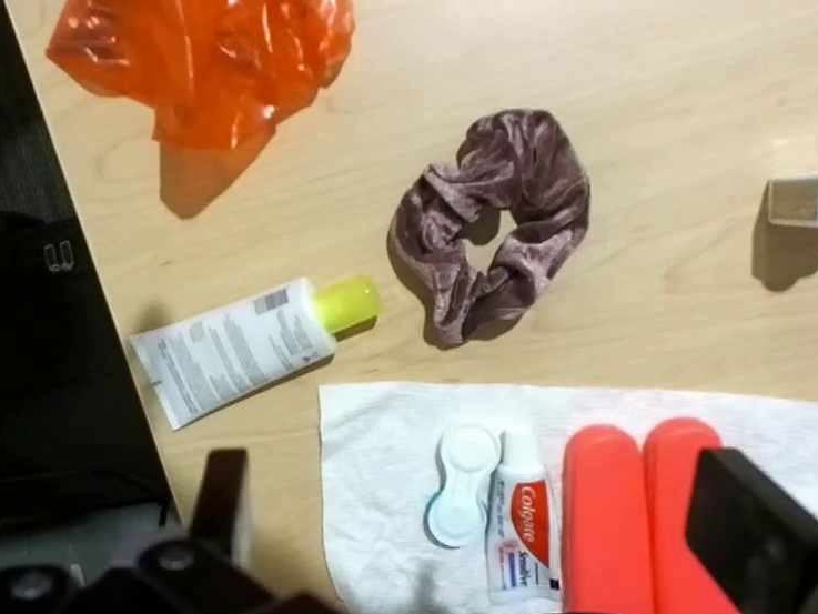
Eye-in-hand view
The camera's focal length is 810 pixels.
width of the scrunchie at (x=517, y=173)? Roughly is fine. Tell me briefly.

The estimated width of the scrunchie at (x=517, y=173) is 9cm.

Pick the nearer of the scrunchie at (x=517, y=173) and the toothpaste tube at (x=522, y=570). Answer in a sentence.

Looking at the scrunchie at (x=517, y=173) and the toothpaste tube at (x=522, y=570), what sits nearer the lens is the scrunchie.

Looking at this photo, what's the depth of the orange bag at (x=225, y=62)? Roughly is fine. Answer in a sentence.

The distance from the camera to the orange bag at (x=225, y=62) is 36cm.

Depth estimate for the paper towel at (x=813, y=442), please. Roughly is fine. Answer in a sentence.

Measured from the camera, the paper towel at (x=813, y=442) is 40cm away.

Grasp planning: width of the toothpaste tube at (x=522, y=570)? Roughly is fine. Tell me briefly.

Width-wise, the toothpaste tube at (x=522, y=570) comes in at 3cm.

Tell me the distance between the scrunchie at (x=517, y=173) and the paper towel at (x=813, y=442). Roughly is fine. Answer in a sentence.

Taking depth into account, the scrunchie at (x=517, y=173) and the paper towel at (x=813, y=442) are 20cm apart.

